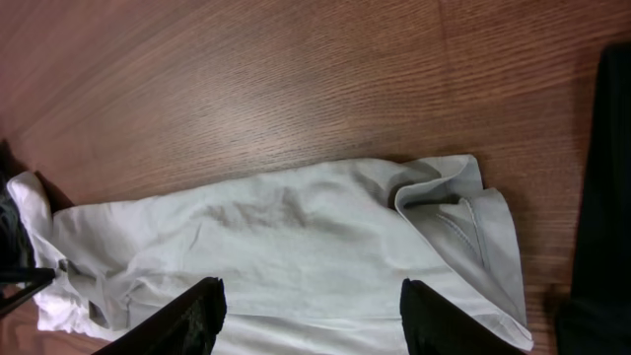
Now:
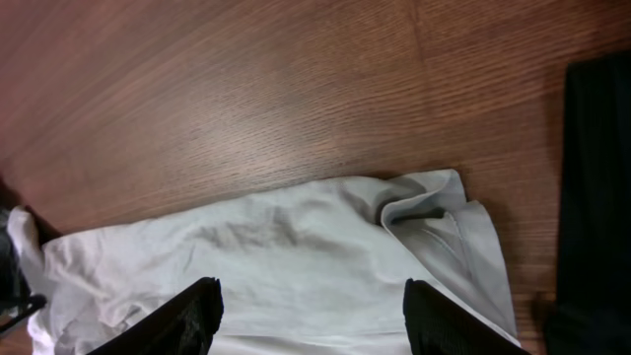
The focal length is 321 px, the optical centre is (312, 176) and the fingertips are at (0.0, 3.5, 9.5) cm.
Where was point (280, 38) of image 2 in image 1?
[296, 14]
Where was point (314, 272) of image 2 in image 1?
[322, 254]
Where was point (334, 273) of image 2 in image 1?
[343, 256]
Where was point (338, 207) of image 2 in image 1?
[350, 189]
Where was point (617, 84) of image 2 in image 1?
out of view
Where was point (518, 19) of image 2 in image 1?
out of view
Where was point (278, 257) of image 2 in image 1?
[286, 238]
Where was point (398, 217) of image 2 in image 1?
[411, 202]
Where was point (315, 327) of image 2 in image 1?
[320, 310]
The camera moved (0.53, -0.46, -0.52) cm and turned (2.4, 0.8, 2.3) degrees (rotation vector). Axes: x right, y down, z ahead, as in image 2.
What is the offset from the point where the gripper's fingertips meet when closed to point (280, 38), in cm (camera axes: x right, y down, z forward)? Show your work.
In image 1: (296, 14)
Lens distortion: small
With the camera's turn undone = (296, 14) rotated by (-2.4, -0.8, -2.3) degrees = (286, 31)
Disparity in y = 31 - 38 = -7 px, too small to triangulate
Depth by eye ~ 26.7 cm
Right of the camera = (x - centre x) * depth / focal length = (280 - 312) * 26.7 / 321 = -2.7 cm
Down from the camera = (y - centre y) * depth / focal length = (38 - 176) * 26.7 / 321 = -11.5 cm
From the fingertips = (right, down, depth) - fingertips = (-2.7, -11.5, 26.7) - (0.0, 3.5, 9.5) = (-2.7, -15.0, 17.2) cm
If I closed now, would that point be between the fingertips? no
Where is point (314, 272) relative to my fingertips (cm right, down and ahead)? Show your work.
In image 1: (322, 254)
Lens distortion: small
With the camera's turn undone = (322, 254) rotated by (-2.4, -0.8, -2.3) degrees = (321, 268)
Disparity in x = 321 - 314 = 7 px, too small to triangulate
Depth by eye ~ 25.3 cm
Right of the camera = (x - centre x) * depth / focal length = (314 - 312) * 25.3 / 321 = 0.2 cm
Down from the camera = (y - centre y) * depth / focal length = (272 - 176) * 25.3 / 321 = 7.6 cm
From the fingertips = (right, down, depth) - fingertips = (0.2, 7.6, 25.3) - (0.0, 3.5, 9.5) = (0.2, 4.1, 15.8) cm
If I closed now, would that point be between the fingertips? no
